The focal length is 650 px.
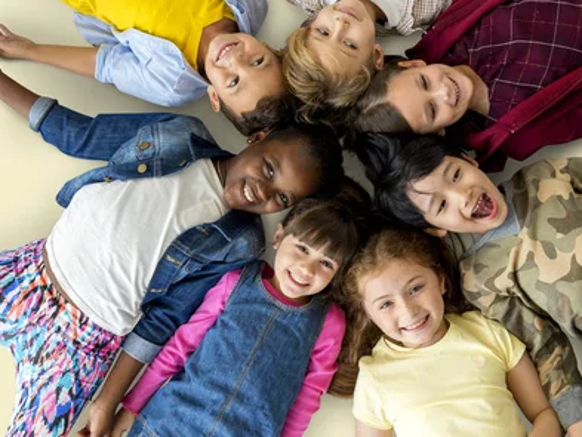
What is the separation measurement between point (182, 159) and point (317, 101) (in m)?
0.27

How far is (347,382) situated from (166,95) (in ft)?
2.18

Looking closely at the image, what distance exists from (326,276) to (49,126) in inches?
24.5

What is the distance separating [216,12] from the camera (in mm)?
1301

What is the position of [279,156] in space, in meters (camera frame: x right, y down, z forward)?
(-0.02, -0.11, 1.18)

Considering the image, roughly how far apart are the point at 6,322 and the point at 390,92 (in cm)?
82

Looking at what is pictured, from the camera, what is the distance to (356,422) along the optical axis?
1.23m

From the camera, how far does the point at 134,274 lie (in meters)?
1.21

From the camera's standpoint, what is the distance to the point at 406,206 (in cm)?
113

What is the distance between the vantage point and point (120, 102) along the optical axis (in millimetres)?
1390

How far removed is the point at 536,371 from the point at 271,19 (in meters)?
0.89

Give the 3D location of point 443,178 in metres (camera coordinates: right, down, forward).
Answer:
(0.26, -0.07, 1.08)

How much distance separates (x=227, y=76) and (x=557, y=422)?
2.83ft

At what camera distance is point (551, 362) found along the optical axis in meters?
1.15

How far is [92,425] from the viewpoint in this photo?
1.26m

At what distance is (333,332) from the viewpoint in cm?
125

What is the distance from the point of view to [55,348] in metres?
1.23

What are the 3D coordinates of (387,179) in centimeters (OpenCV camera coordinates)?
(17, -7, 115)
